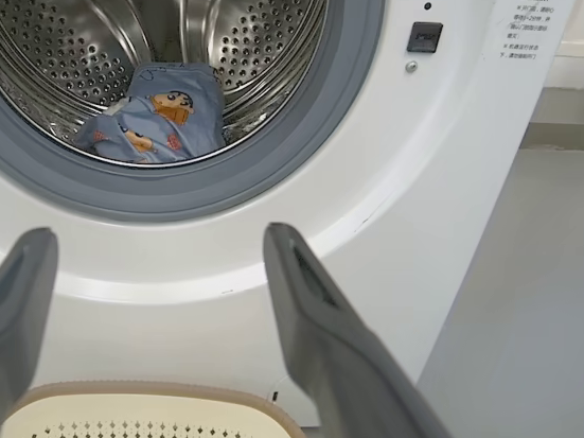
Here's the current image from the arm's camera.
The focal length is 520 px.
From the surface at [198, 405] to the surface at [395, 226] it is 234 millimetres.
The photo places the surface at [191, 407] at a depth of 484 millimetres.
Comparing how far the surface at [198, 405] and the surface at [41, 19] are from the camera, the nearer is the surface at [198, 405].
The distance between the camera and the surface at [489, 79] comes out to 390 millimetres.
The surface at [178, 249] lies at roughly 440 millimetres from the camera.
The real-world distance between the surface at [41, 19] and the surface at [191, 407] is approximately 501 millimetres.
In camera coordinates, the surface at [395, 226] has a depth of 450 millimetres.
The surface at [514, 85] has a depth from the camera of 398 millimetres.
